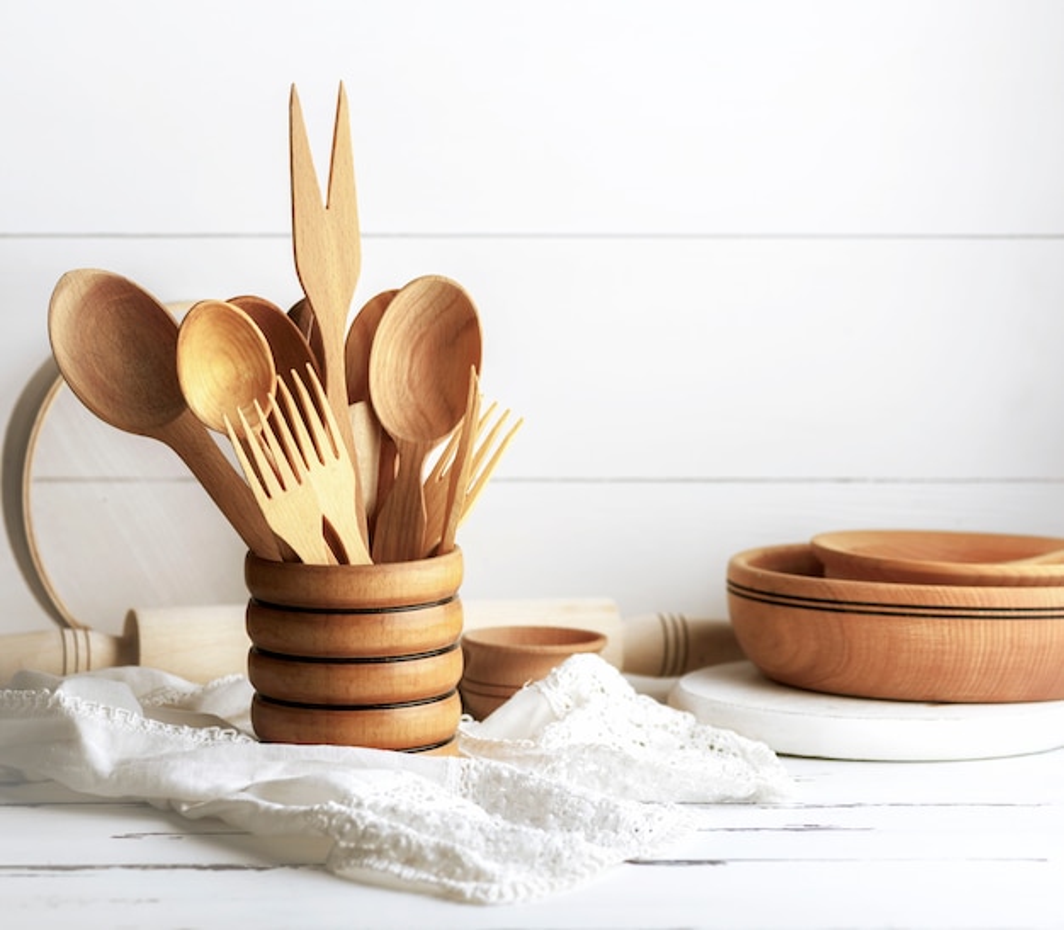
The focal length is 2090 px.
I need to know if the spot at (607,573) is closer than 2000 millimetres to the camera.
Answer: Yep
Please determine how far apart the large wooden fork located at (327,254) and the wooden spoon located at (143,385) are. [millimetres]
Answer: 106 millimetres
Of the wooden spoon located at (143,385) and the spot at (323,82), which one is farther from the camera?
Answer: The spot at (323,82)
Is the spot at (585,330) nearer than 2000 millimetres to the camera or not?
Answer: Yep
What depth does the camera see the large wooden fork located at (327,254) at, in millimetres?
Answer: 989 millimetres
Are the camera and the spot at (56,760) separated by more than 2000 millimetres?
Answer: Nope
